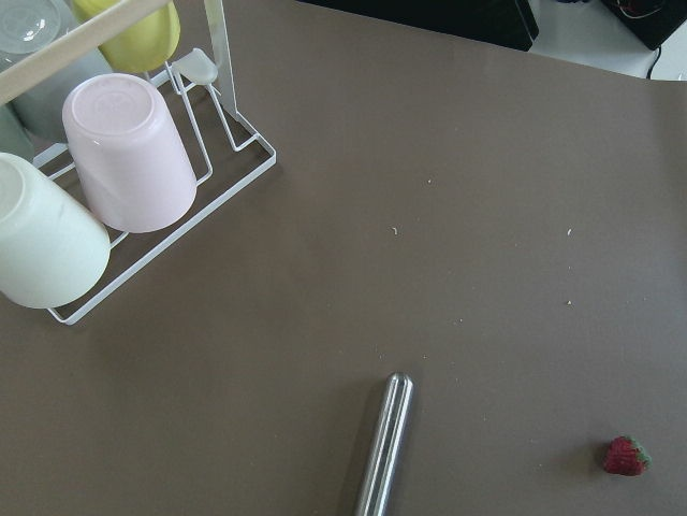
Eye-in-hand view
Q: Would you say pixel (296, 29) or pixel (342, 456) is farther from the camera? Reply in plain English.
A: Of pixel (296, 29) and pixel (342, 456), the one sitting further away is pixel (296, 29).
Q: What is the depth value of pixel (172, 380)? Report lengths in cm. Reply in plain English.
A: The scene depth at pixel (172, 380) is 40.2 centimeters.
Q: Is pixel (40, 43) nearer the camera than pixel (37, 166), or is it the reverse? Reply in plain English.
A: Measured from the camera, the closer of pixel (40, 43) and pixel (37, 166) is pixel (40, 43).
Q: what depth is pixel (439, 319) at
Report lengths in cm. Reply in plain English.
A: From the lens, pixel (439, 319) is about 44.9 centimeters away.
